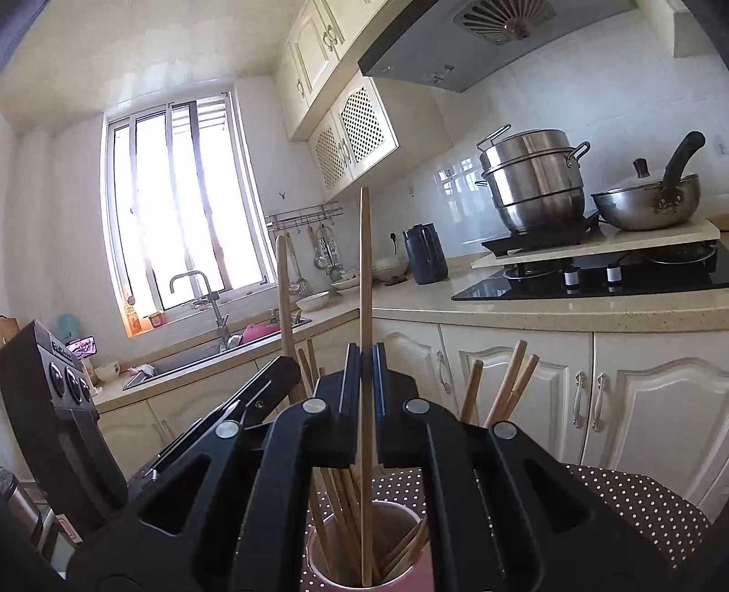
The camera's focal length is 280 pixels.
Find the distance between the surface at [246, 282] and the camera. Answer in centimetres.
148.9
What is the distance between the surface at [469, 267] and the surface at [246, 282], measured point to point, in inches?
46.3
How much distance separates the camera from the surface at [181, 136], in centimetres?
130.3
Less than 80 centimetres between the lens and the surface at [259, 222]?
no
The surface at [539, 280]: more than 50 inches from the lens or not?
no
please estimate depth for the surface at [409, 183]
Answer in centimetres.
145.6
